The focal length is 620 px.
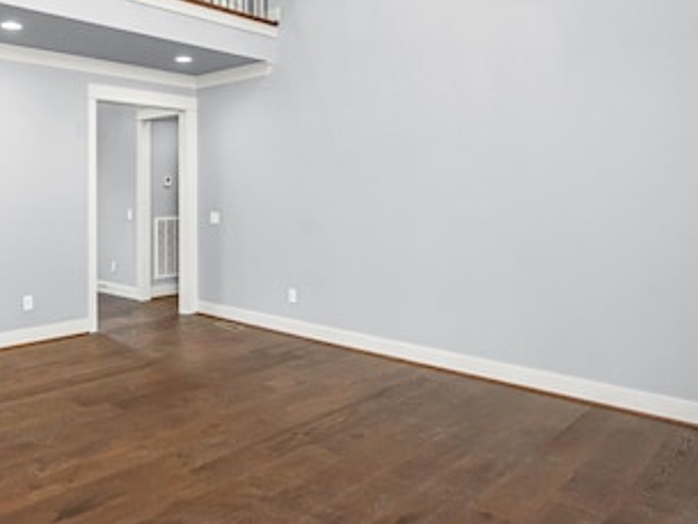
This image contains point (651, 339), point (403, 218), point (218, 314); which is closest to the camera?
point (651, 339)

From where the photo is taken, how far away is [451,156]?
15.4 ft

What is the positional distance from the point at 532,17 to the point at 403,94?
100 centimetres

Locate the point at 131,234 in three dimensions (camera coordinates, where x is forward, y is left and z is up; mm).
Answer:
(6831, 2526, 306)

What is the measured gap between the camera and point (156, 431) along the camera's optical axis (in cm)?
336

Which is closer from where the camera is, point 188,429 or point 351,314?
point 188,429

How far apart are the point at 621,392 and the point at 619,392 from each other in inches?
0.5

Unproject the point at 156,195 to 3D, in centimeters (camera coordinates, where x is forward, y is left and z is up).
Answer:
(713, 233, 79)

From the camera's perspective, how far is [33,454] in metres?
2.95

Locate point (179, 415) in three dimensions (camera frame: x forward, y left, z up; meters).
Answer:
(3.62, 1.01, -0.89)

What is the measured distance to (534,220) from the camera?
4.47 metres

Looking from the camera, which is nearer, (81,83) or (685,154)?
(685,154)

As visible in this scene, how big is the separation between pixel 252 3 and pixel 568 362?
384 cm

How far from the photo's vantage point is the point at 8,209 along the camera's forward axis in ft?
14.9

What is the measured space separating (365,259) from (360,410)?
1512mm

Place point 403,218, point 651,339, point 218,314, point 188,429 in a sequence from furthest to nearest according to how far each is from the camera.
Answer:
1. point 218,314
2. point 403,218
3. point 651,339
4. point 188,429

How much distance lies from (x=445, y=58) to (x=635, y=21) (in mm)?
1158

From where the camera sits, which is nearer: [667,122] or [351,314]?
[667,122]

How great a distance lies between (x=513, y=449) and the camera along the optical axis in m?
3.61

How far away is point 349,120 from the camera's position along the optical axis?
5116 millimetres

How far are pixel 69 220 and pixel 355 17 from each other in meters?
2.99

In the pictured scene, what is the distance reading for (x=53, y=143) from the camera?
4.82 meters

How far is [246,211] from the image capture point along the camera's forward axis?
5820mm
